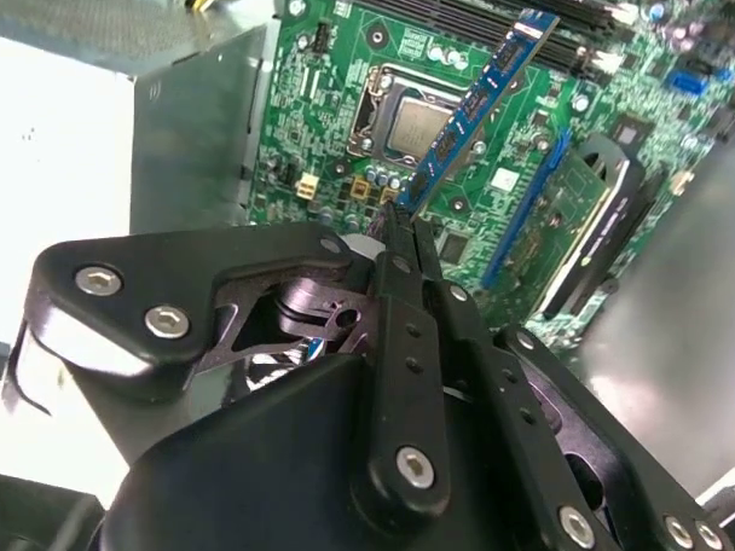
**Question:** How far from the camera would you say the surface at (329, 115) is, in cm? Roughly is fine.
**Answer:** Approximately 27 cm.

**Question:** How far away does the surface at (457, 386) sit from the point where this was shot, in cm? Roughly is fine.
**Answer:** Roughly 10 cm.

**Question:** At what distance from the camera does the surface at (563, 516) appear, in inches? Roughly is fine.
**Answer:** The camera is 3 in from the surface at (563, 516).

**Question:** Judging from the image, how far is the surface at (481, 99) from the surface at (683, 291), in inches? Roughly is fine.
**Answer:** About 7 in.

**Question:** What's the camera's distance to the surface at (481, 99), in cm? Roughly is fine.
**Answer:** Depth: 17 cm.

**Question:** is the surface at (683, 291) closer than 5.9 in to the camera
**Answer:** No

